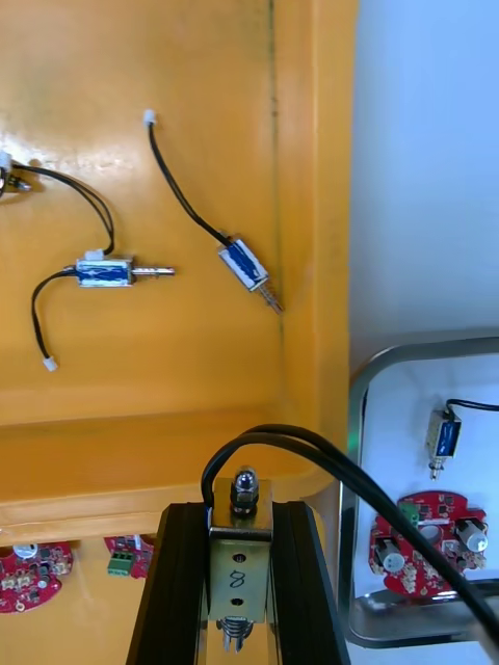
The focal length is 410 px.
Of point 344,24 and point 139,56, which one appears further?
point 139,56

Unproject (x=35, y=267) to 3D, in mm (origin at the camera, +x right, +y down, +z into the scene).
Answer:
(-116, -31, 232)

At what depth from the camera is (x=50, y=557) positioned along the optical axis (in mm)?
285

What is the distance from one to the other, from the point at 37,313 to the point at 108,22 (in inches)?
6.21

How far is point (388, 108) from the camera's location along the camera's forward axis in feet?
0.718

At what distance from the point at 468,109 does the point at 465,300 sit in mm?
110

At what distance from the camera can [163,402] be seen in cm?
26.4

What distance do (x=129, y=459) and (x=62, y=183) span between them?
15.6cm

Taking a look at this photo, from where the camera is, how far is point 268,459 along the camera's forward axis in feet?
0.722

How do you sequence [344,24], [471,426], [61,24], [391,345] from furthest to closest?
[471,426] → [391,345] → [61,24] → [344,24]

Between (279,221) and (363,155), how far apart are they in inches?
2.32

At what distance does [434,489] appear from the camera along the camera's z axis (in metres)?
0.301

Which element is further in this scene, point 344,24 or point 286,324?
point 286,324

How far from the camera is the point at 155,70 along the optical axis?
0.671 feet

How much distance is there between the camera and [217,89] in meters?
0.209

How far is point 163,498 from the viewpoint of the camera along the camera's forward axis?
21.0cm

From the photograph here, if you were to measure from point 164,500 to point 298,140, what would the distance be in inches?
7.35

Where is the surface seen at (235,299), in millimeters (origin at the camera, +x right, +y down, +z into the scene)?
(-2, -14, 245)

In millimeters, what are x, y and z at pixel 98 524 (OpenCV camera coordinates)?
(-74, 106, 213)

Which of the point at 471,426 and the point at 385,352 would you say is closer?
the point at 385,352

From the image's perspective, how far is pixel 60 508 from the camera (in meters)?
0.208

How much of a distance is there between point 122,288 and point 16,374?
3.49 inches

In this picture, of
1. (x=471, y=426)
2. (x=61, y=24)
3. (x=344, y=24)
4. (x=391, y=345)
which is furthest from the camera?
(x=471, y=426)
